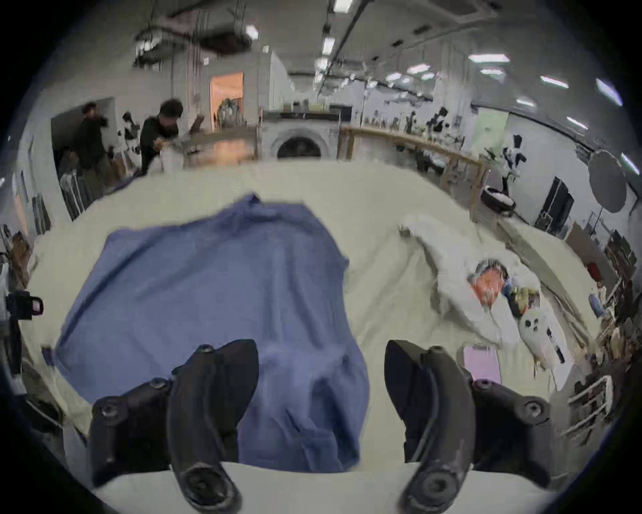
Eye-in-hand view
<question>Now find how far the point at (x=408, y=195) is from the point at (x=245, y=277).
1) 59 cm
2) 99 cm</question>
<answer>1</answer>
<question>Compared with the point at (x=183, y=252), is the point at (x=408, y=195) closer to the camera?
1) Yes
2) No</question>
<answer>2</answer>
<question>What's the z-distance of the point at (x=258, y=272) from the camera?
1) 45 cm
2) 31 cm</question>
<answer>2</answer>
